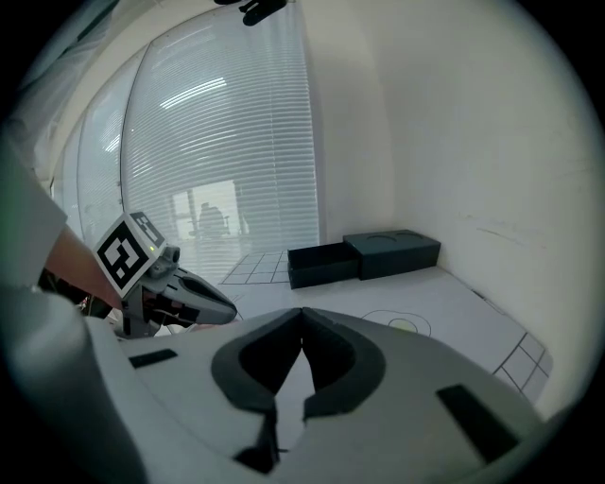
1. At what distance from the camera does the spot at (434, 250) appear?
29.0 cm
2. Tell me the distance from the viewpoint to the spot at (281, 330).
7.3 cm
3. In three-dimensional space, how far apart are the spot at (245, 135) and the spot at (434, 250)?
71.8 cm
